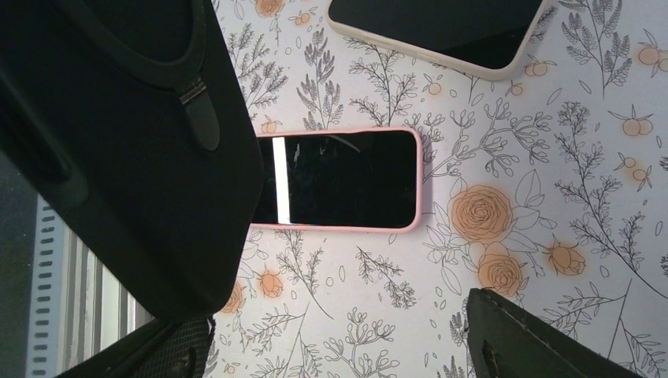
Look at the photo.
In the real scene, point column 497, row 171 and the cream case located at column 441, row 31 are separated by 10.7 centimetres, point to point.
The distance between the camera and the cream case located at column 441, row 31 comes out to 24.2 centimetres.
The pink case located at column 346, row 179 lies at roughly 24.6 centimetres from the camera.
Point column 469, row 196 lies at roughly 23.0 centimetres from the camera.
The Euclidean distance from the pink case located at column 346, row 179 to point column 593, row 79 measures 17.5 centimetres.
The camera is separated from point column 487, row 282 by 21.9 centimetres.
